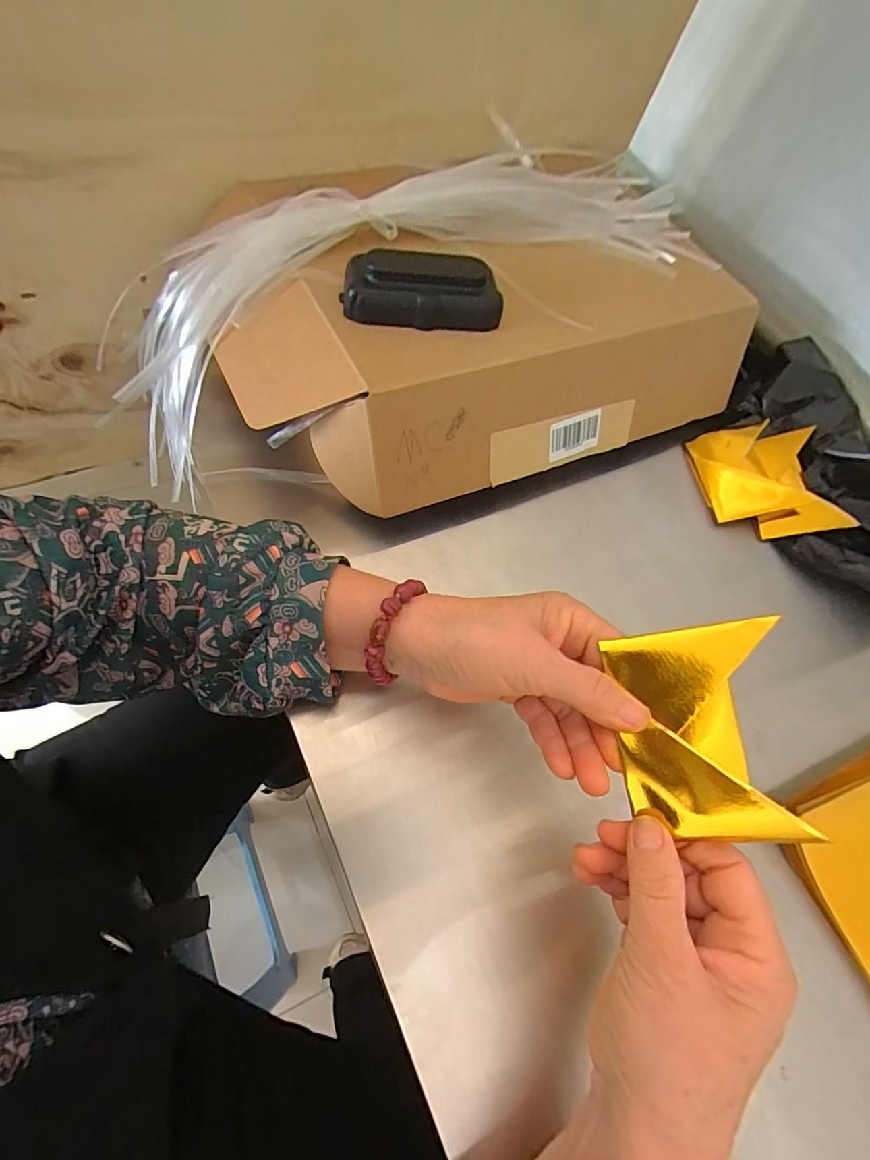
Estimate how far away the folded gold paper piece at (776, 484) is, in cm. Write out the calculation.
Edge pixels: (685, 445), (857, 524)
Actual size ≈ 16.6 cm
Apparent size = √((857 - 685)² + (524 - 445)²) = 189 px
Focal length ≈ 470 px
Distance from the camera = focal length × actual size / apparent size = 470 × 16.6 / 189 = 41.3 cm
